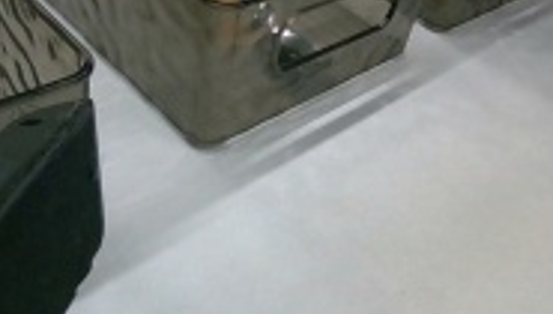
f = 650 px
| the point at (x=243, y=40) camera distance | 25.3 centimeters |
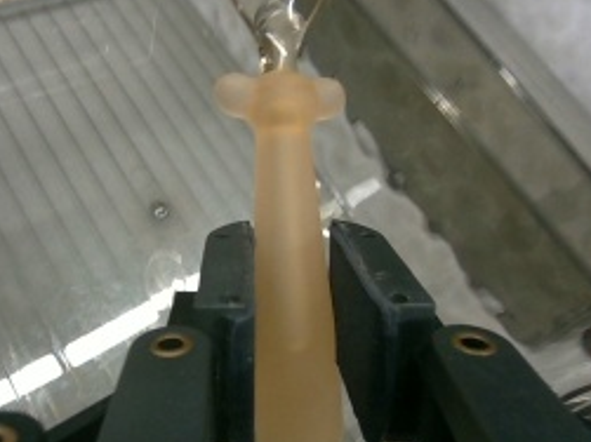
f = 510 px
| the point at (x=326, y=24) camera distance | 19.4 centimeters |
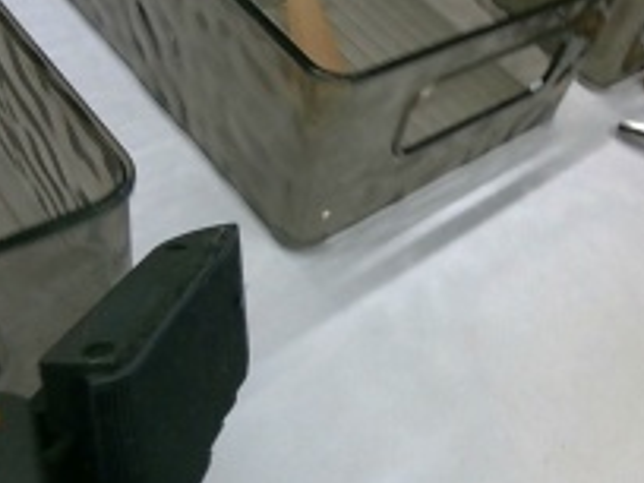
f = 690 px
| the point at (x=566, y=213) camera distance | 26.5 centimeters |
